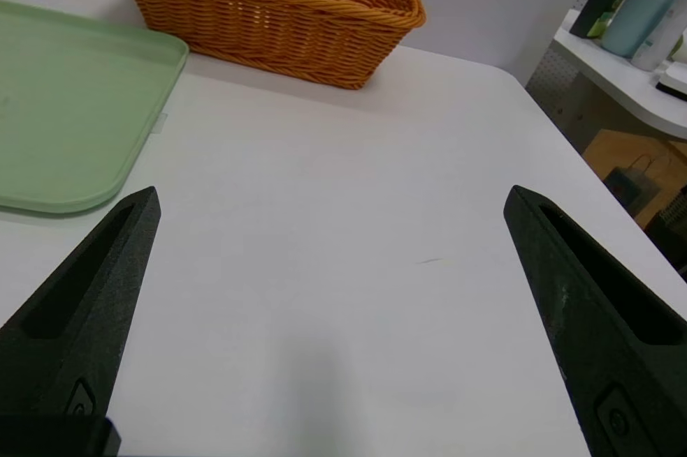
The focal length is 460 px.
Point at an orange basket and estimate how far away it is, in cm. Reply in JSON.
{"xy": [307, 23], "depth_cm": 40.2}
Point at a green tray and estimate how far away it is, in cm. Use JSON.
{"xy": [3, 94], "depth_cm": 33.1}
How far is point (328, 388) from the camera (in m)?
0.209
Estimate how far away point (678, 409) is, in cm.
6.2
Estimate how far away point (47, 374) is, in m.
0.066
